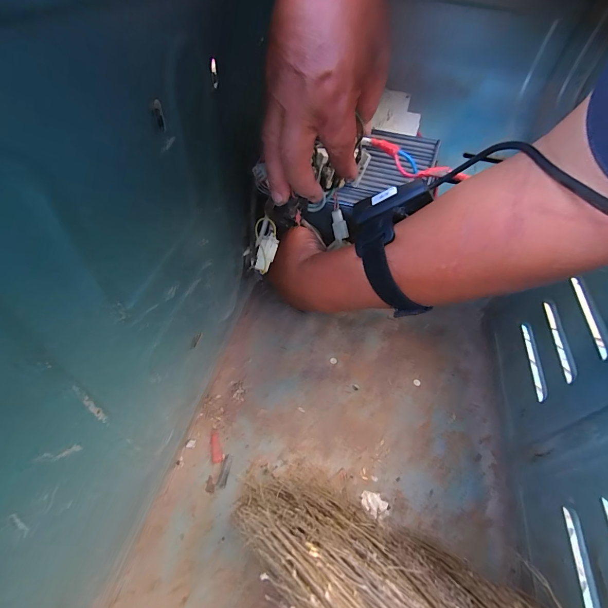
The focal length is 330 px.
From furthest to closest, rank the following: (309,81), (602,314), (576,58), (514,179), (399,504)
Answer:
(576,58) > (399,504) > (602,314) > (309,81) > (514,179)

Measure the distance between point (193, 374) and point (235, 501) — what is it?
0.125m

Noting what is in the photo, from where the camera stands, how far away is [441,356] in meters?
0.433

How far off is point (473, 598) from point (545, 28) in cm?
51.7

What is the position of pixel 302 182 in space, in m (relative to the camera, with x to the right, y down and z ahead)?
(-0.001, -0.098, 0.269)

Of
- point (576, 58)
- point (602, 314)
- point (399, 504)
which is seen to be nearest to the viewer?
point (602, 314)

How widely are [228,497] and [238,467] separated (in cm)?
2.7

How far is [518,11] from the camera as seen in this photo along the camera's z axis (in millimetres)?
350

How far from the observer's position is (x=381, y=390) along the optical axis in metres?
0.397

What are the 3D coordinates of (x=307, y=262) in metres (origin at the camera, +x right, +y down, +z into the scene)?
(0.003, -0.040, 0.318)

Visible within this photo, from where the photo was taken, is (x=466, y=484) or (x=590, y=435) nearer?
(x=590, y=435)

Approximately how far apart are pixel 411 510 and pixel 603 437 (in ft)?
0.560

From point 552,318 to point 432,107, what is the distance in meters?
0.275

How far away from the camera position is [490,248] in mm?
199

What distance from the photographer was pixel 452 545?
301 mm

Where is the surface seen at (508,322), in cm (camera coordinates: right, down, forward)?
(25.0, 2.3, 40.5)

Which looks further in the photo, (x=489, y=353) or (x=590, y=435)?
(x=489, y=353)

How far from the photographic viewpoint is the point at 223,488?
1.041ft

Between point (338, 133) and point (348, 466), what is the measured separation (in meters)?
0.308

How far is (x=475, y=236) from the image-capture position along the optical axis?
0.203 metres

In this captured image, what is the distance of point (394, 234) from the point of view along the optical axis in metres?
0.256

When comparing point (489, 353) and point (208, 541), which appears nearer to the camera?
point (208, 541)

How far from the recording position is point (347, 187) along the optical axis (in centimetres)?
34.9
